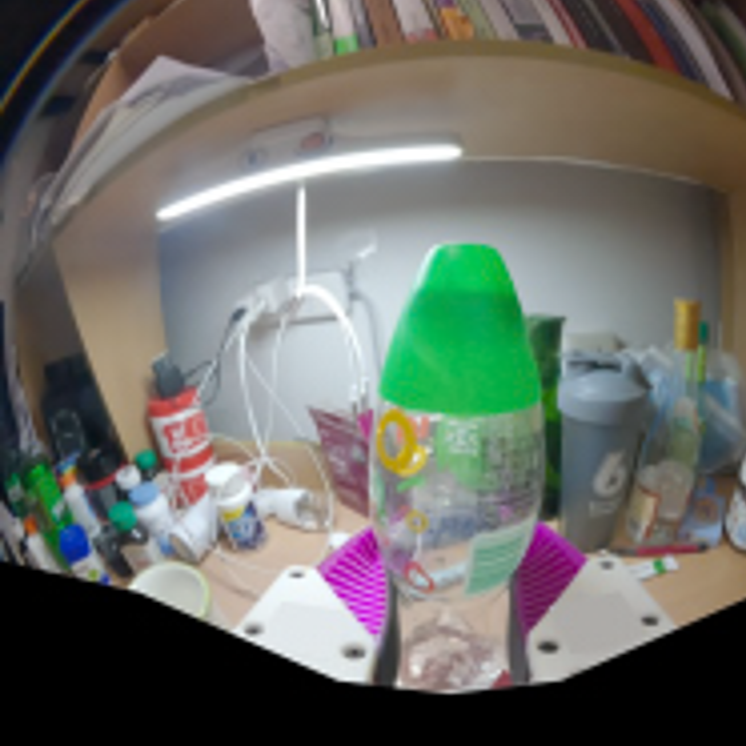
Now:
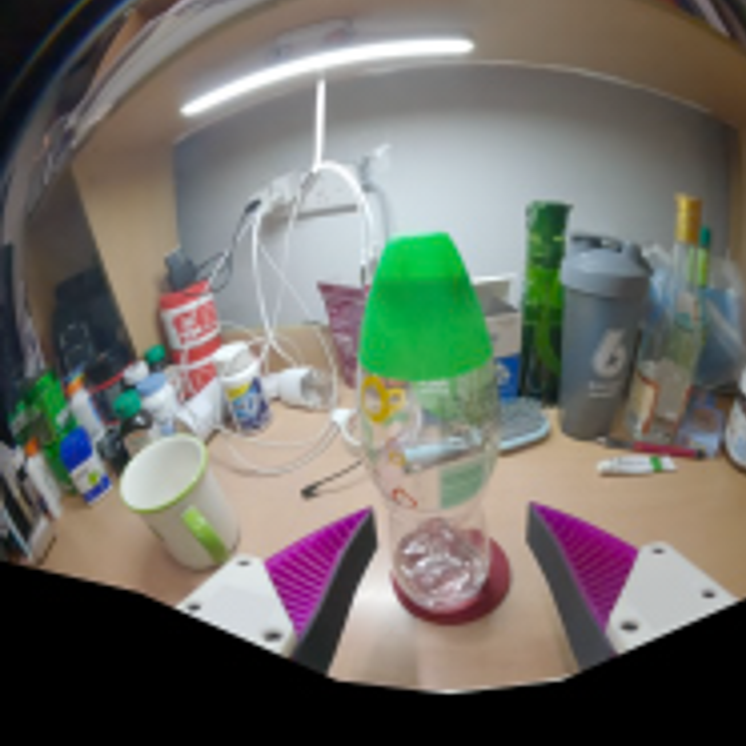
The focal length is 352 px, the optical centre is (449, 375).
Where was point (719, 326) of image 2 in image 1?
[718, 416]
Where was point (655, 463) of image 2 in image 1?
[658, 566]
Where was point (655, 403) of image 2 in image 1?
[656, 511]
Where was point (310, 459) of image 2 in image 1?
hidden
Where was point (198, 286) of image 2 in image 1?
[187, 395]
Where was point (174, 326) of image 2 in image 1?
[164, 435]
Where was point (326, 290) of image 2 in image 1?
[318, 415]
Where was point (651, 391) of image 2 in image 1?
[652, 501]
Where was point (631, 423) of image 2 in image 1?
[632, 530]
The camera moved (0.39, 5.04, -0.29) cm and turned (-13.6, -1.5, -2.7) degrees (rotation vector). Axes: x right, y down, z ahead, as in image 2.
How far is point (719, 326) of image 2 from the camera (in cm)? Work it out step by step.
Match in image 1: (718, 416)
Lens distortion: too large to triangulate
Depth ~ 35.8 cm
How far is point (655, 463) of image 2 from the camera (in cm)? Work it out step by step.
Match in image 1: (658, 566)
Lens distortion: too large to triangulate
Depth ~ 32.8 cm
